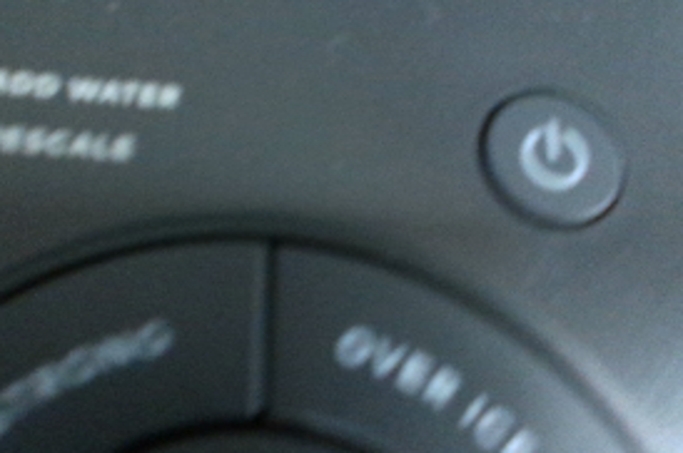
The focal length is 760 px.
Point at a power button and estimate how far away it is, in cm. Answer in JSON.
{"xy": [554, 160], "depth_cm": 6.4}
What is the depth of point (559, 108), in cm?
6.6
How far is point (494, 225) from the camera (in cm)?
6.2
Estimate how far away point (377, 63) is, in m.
0.065
